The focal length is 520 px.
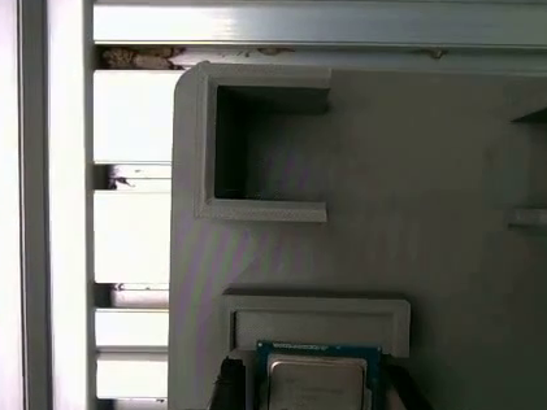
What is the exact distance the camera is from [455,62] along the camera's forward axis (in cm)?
17.1

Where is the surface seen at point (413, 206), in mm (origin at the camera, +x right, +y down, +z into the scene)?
(45, 1, 163)

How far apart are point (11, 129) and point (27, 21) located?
0.036 meters

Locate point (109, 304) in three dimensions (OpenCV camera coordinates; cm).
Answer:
(-5.7, 3.4, 17.9)

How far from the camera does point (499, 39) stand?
0.556 ft

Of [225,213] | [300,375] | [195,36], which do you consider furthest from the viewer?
[195,36]

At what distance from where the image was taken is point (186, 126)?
16.7 cm

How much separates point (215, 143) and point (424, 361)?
0.099m

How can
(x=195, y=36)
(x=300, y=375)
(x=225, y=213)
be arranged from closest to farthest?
(x=225, y=213), (x=300, y=375), (x=195, y=36)

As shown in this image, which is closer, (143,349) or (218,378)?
(218,378)

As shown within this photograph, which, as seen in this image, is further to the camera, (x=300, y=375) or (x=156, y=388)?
(x=156, y=388)

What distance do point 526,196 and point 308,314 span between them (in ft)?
0.261

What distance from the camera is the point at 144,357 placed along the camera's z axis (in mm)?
176

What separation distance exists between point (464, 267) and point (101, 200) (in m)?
0.122

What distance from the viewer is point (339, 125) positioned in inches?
6.47

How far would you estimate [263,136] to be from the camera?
0.166m

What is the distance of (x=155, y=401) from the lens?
0.177 meters

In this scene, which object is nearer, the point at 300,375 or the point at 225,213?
the point at 225,213

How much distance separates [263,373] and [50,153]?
10.2 centimetres

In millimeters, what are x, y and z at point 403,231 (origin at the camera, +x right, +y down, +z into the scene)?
(42, 9, 164)

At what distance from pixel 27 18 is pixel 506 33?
16.0 cm

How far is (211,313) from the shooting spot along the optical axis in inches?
6.52

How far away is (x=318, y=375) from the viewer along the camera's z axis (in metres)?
0.151
